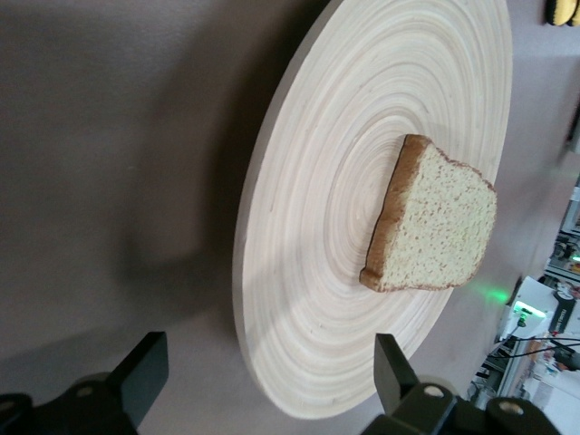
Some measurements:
[request] What's the camera depth reading for the point at [276, 149] (centimetres)? Round it.
[reply] 14 cm.
[request] What's the camera depth reading for the point at [294, 294] (centimetres)? Round it.
[reply] 20 cm.
[request] What's the camera depth reading for the point at [216, 197] (centimetres)? Round it.
[reply] 17 cm.
